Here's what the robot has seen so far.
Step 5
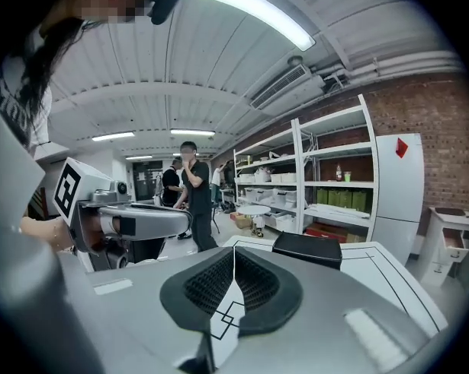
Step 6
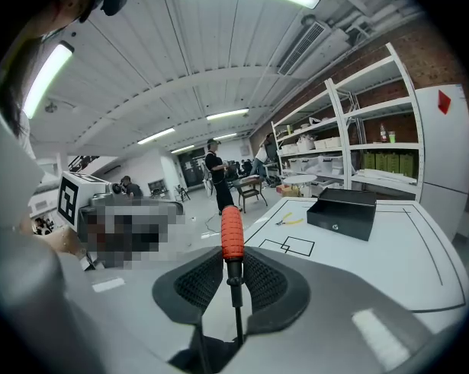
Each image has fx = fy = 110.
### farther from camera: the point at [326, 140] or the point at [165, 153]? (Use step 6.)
The point at [165, 153], by depth.

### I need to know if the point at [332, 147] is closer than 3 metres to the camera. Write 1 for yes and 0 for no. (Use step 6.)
1

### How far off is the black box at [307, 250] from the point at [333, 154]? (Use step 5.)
I get 1.78 metres.

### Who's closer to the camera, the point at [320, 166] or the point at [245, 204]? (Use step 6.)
I'd say the point at [320, 166].

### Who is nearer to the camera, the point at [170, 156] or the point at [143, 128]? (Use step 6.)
Closer: the point at [143, 128]

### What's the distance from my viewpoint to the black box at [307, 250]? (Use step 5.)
Estimated at 0.35 metres.

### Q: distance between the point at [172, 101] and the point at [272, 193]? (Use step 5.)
I'd say 2.95 metres.

